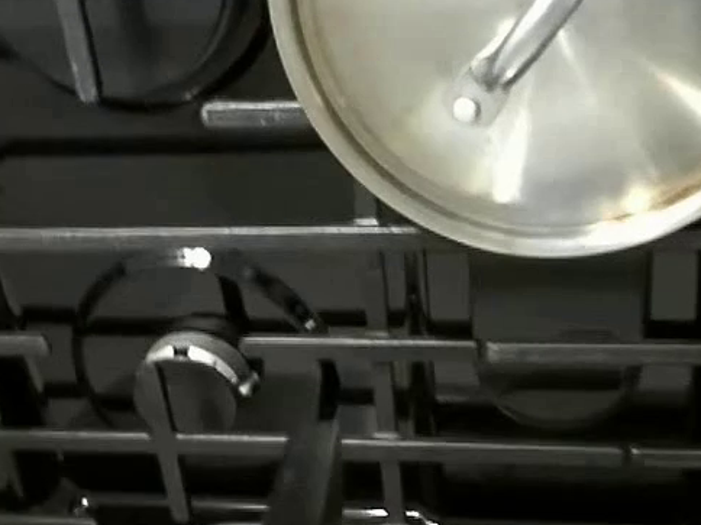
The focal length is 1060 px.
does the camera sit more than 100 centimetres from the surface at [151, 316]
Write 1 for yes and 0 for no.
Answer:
0
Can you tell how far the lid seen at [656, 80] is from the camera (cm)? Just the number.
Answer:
36.8
